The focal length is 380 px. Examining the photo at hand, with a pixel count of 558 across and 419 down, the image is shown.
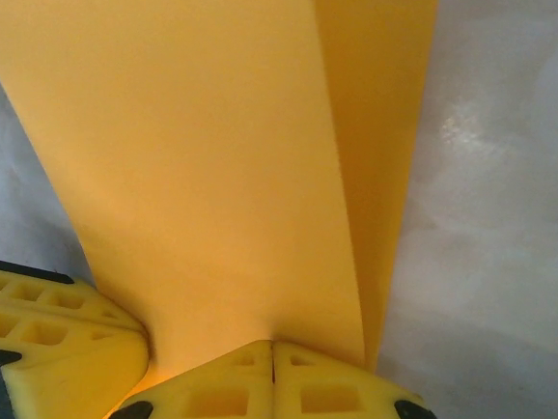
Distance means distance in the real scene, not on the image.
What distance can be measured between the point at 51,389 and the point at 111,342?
0.019 metres

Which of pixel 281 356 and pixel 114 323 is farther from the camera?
pixel 114 323

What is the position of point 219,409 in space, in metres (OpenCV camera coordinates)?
(-0.011, 0.038, 0.071)

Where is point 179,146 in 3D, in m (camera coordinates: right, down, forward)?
(-0.020, -0.013, 0.076)

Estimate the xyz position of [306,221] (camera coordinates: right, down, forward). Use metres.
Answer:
(0.005, 0.002, 0.067)

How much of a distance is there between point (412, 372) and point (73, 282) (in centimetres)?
11.4

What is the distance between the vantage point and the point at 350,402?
0.069 meters

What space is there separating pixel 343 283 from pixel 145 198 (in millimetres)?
50

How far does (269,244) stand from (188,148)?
0.025 m

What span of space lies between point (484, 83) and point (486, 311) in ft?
0.121

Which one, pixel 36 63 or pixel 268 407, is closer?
pixel 268 407

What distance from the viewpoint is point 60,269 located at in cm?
14.8

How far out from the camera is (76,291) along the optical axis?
0.415ft

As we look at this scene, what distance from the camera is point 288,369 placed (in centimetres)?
7.4

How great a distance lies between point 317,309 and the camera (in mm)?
75

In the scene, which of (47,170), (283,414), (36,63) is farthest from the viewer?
(47,170)

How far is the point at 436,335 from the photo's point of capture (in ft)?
0.229

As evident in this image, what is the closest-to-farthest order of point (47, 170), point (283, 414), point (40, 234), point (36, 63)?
point (283, 414) → point (36, 63) → point (47, 170) → point (40, 234)

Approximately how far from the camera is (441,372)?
0.071 meters

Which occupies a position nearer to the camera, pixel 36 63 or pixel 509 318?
pixel 509 318

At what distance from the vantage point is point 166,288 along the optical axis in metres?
0.103

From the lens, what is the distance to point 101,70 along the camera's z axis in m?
0.076

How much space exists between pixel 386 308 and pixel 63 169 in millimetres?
90
